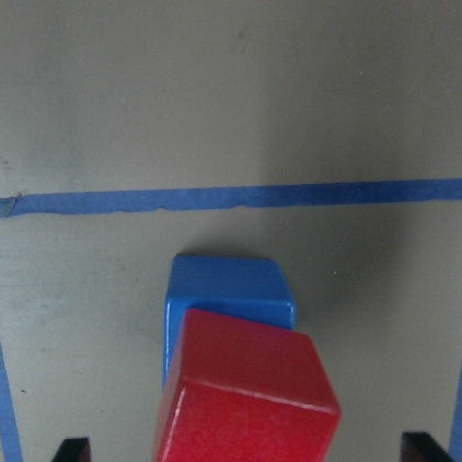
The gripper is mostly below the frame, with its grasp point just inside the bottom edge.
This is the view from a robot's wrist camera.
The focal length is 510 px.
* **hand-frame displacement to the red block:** 0.1 centimeters to the right, then 1.5 centimeters up, then 1.1 centimeters back
